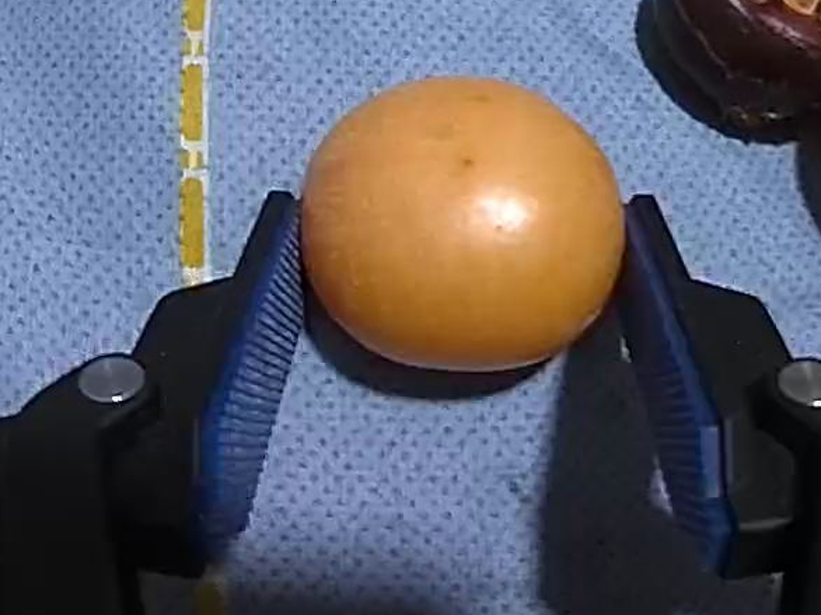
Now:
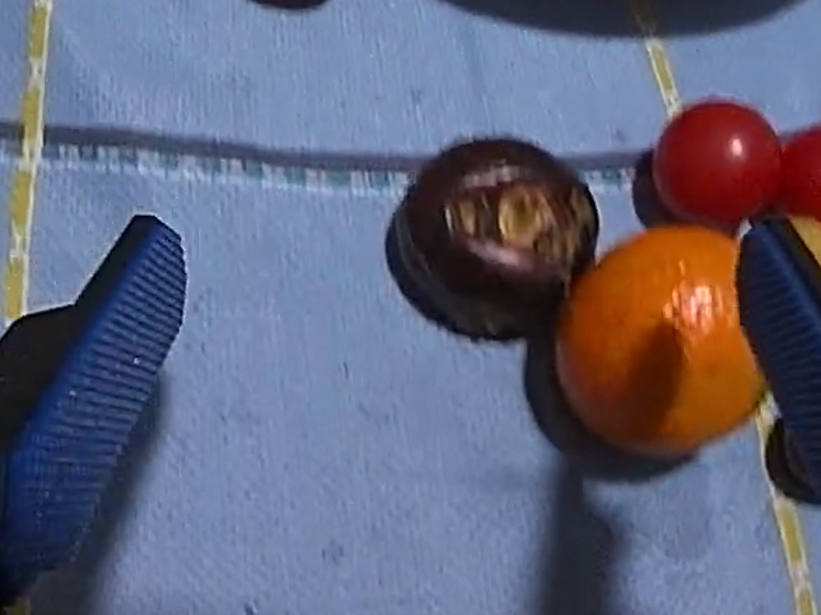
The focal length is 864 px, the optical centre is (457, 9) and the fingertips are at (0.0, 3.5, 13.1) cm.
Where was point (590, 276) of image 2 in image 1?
out of view
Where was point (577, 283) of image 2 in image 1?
out of view
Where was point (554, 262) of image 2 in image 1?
out of view
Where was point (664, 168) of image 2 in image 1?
out of view
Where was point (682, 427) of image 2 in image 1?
out of view
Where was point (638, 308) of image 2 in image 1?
out of view
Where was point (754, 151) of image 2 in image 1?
out of view
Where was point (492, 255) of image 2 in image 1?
[777, 27]
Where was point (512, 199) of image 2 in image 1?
out of view
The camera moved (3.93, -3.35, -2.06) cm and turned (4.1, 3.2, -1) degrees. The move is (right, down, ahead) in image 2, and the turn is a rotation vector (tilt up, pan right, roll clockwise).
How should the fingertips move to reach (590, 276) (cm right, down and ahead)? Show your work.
Same point in image 1: out of view, so can't triangulate
Depth by eye ≈ 15.2 cm
Right of the camera ≈ 2.4 cm
Down from the camera ≈ 4.9 cm
From the fingertips = (right, down, depth) - fingertips = (2.4, 4.9, 15.2) - (0.0, 3.5, 13.1) = (2.4, 1.4, 2.1) cm
If I closed now, would that point be between the fingertips? no
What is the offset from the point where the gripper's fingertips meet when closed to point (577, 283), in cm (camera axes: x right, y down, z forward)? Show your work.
Same point in image 1: out of view, so can't triangulate
Depth by eye ≈ 15.3 cm
Right of the camera ≈ 2.2 cm
Down from the camera ≈ 5.1 cm
From the fingertips = (right, down, depth) - fingertips = (2.2, 5.1, 15.3) - (0.0, 3.5, 13.1) = (2.2, 1.6, 2.2) cm
If I closed now, would that point be between the fingertips? no
